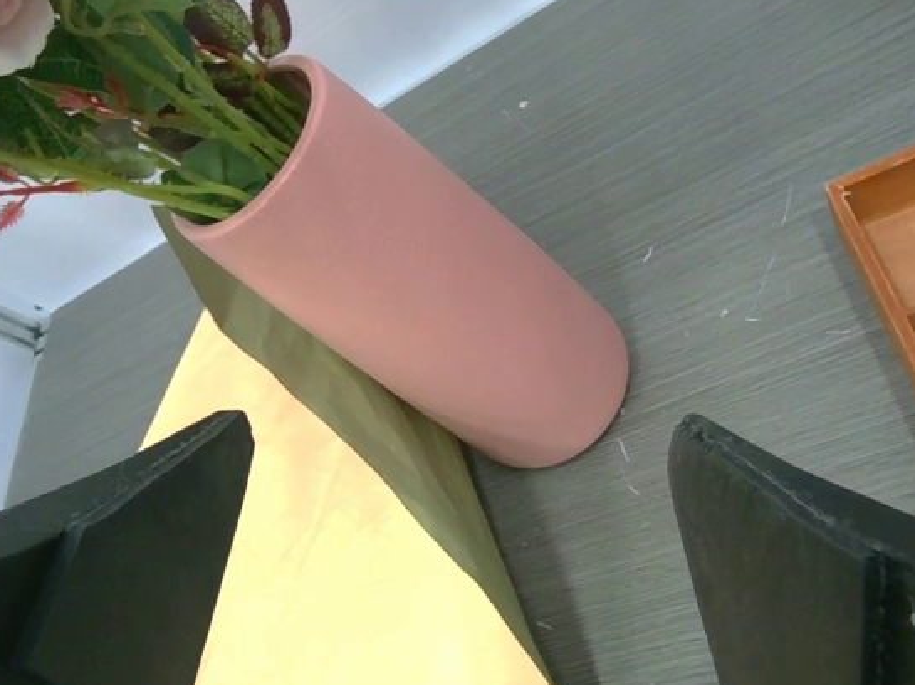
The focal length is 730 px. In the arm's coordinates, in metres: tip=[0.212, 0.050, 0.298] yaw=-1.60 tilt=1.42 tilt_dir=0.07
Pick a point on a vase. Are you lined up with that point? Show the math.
Vase: pixel (370, 245)
Where the gripper would land if it went straight down: (774, 621)
Offset right in the image ≈ -0.083 m
Offset up in the image ≈ 0.121 m
Image right, in the arm's axes = (cos(yaw), sin(yaw)) = (cos(-1.60), sin(-1.60)) = (-0.029, -1.000)
Image up, in the arm's axes = (-sin(yaw), cos(yaw)) = (1.000, -0.029)
Move = offset right × image right + offset up × image up = -0.083 × (-0.029, -1.000) + 0.121 × (1.000, -0.029) = (0.123, 0.079) m
Target = tip + move = (0.212, 0.050) + (0.123, 0.079) = (0.335, 0.129) m
Length of the move = √(0.123² + 0.079²) = 0.146 m
Lined up (within 0.02 m)? 0.146 ≥ 0.02, so no
